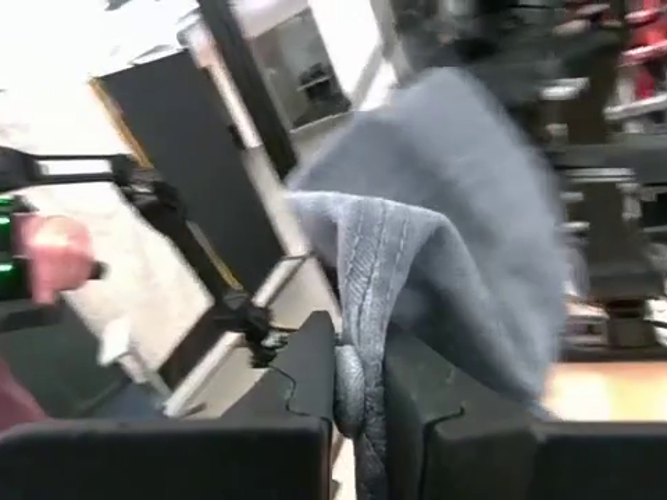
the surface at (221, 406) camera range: 7 ft.
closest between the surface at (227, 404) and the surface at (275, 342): The surface at (275, 342).
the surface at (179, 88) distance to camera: 9 ft.
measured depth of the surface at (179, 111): 9 ft.
